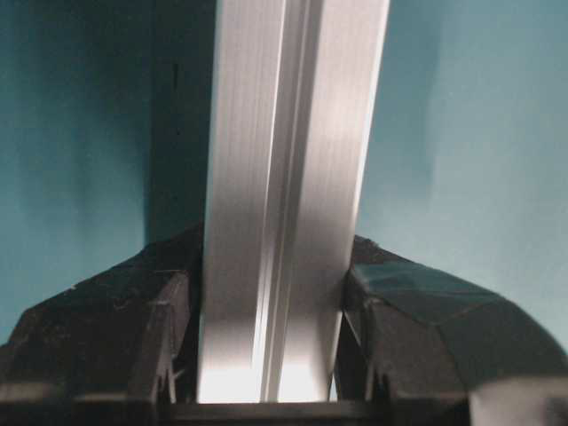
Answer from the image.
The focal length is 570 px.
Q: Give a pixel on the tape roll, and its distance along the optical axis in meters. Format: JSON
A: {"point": null, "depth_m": null}
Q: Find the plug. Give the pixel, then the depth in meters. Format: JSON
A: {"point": null, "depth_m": null}
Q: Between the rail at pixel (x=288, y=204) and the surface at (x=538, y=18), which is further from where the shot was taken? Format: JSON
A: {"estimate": "surface at (x=538, y=18)"}
